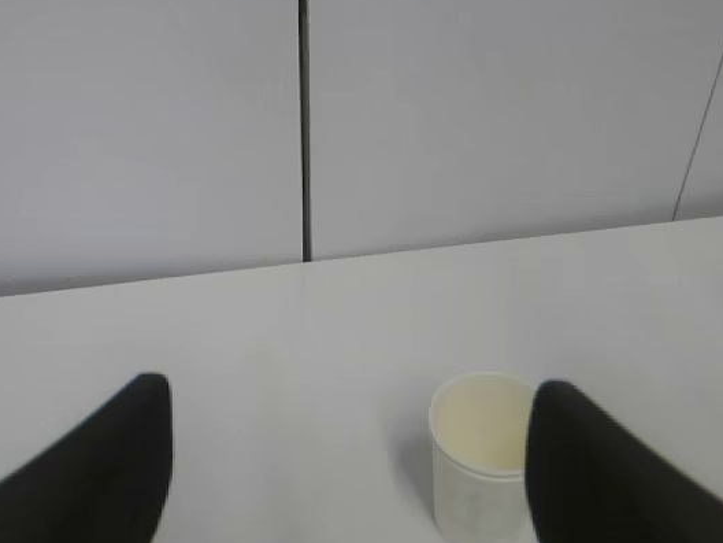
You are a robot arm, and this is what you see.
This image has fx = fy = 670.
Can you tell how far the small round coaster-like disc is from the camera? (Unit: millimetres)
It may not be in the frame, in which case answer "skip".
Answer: skip
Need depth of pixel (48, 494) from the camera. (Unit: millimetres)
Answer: around 80 mm
